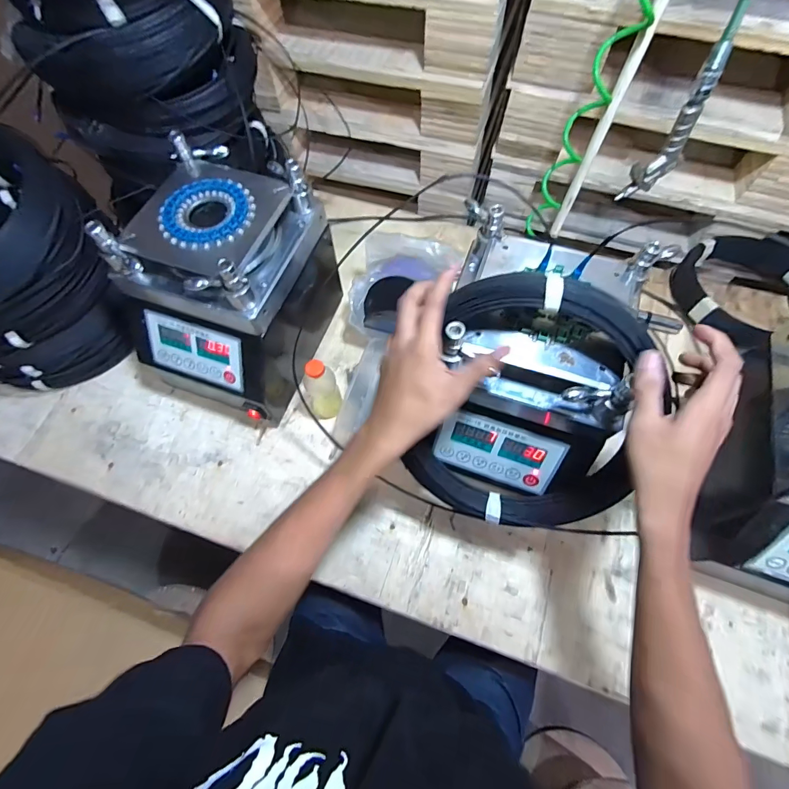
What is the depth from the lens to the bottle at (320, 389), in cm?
62.1
